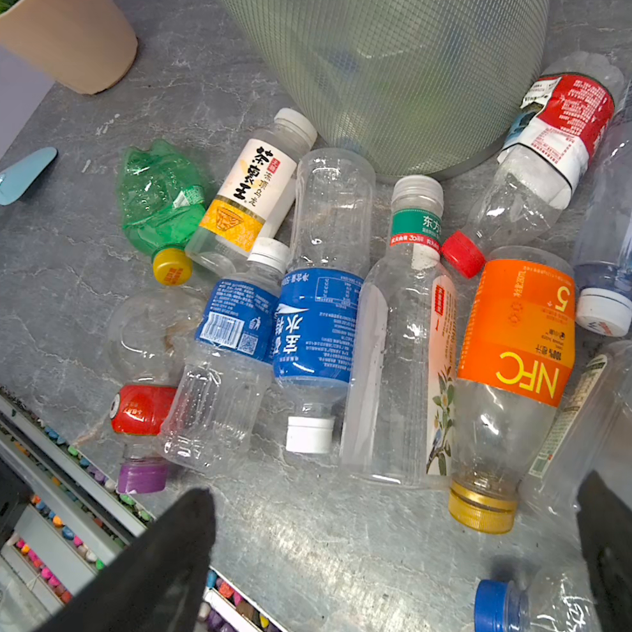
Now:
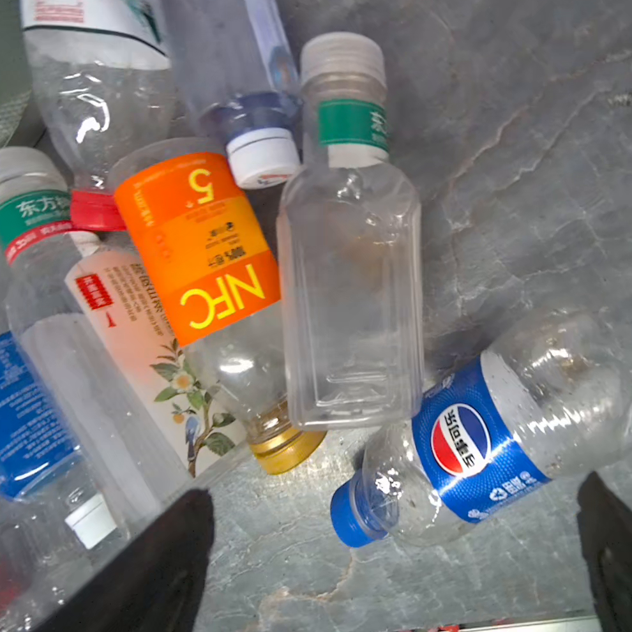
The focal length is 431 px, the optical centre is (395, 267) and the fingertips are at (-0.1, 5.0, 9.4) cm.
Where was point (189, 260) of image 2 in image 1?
[526, 334]
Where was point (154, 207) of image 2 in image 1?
[526, 288]
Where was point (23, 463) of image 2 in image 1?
[313, 361]
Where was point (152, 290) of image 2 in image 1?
[467, 327]
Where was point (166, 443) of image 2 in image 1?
[424, 435]
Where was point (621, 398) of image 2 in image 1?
out of view
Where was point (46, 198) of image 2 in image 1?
[437, 223]
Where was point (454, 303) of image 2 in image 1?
out of view
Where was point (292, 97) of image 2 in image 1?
out of view
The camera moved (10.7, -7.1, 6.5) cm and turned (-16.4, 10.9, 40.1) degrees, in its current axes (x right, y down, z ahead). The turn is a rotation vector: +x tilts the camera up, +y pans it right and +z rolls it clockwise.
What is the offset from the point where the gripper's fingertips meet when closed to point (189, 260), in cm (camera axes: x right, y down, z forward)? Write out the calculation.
Same point in image 1: (526, 334)
Lens distortion: small
Corrected for the turn = (526, 334) rotated by (16.4, -10.9, -40.1) degrees = (418, 148)
Disparity in x = 418 - 189 = 229 px
Pixels from centre = 418 - 395 = 23 px
Depth = (focal length * move right - pixels from centre * move ahead) / disparity = (431 * 10.7 - 23 * 6.5) / 229 = (4611.7 - 149.5) / 229 = 4462.2 / 229 = 19.5 cm
Right of the camera = (x - centre x) * depth / focal length = (189 - 395) * 19.5 / 431 = -9.3 cm
Down from the camera = (y - centre y) * depth / focal length = (260 - 267) * 19.5 / 431 = -0.3 cm
Offset = (right, down, depth) - fingertips = (-9.3, -0.3, 19.5) - (-0.1, 5.0, 9.4) = (-9.2, -5.3, 10.1) cm
If I closed now, would that point be between the fingertips? no
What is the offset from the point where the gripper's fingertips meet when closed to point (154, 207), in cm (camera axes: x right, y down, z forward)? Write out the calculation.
Same point in image 1: (526, 288)
Lens distortion: small
Corrected for the turn = (526, 288) rotated by (16.4, -10.9, -40.1) degrees = (391, 110)
Disparity in x = 391 - 154 = 237 px
Pixels from centre = 391 - 395 = -4 px
Depth = (focal length * move right - pixels from centre * move ahead) / disparity = (431 * 10.7 - (-4) * 6.5) / 237 = (4611.7 - (-26)) / 237 = 4637.7 / 237 = 19.6 cm
Right of the camera ≈ -11.0 cm
Down from the camera ≈ -2.5 cm
Offset = (right, down, depth) - fingertips = (-11.0, -2.5, 19.6) - (-0.1, 5.0, 9.4) = (-10.9, -7.5, 10.2) cm
If I closed now, would that point be between the fingertips? no
